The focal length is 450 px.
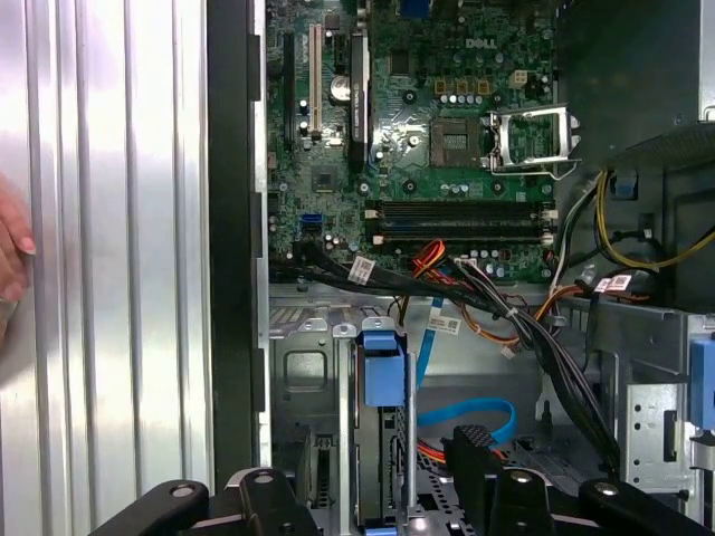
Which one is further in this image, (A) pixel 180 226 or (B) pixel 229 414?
(A) pixel 180 226

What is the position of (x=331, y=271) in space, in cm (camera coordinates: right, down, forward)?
(-1.6, -0.1, 30.9)

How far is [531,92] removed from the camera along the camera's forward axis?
0.374 meters

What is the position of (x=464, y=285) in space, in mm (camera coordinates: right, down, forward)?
(79, 9, 322)

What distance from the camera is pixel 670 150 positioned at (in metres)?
0.300

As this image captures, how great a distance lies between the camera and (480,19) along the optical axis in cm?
37.0

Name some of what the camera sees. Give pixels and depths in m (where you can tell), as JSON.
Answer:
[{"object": "green board", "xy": [448, 144], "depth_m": 0.372}, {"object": "blue flat cable", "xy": [493, 404]}]

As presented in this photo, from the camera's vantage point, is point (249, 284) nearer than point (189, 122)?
Yes

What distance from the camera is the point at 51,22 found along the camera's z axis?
1.205 feet

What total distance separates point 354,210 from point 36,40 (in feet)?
0.991

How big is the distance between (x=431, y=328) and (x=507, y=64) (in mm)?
232

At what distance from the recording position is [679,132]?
0.850 feet

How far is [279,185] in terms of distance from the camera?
36.2 cm

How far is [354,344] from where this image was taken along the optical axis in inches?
9.27

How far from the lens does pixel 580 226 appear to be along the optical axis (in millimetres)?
389

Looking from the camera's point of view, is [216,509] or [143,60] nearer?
[216,509]

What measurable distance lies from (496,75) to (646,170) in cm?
15.0

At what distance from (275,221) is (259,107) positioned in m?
0.152
